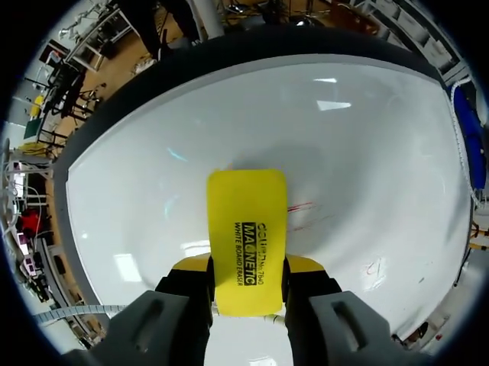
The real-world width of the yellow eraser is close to 4.9 centimeters.
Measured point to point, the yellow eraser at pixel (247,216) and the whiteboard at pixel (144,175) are 11.4 centimeters apart.
